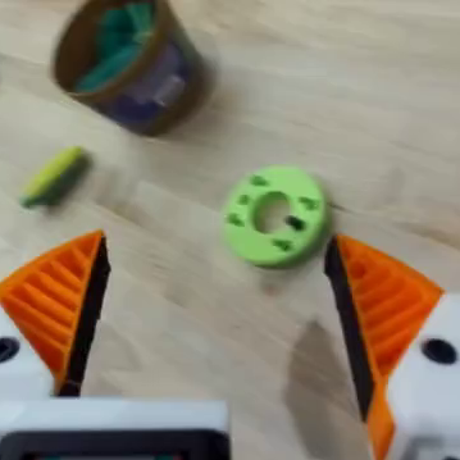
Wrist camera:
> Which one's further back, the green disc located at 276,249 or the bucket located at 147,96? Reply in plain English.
Of the two, the green disc located at 276,249 and the bucket located at 147,96, the farther is the bucket.
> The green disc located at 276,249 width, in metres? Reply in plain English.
In reality, the green disc located at 276,249 is 0.088 metres wide.
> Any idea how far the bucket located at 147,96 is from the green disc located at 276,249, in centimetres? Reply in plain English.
In the real scene, the bucket located at 147,96 and the green disc located at 276,249 are separated by 19.9 centimetres, point to point.
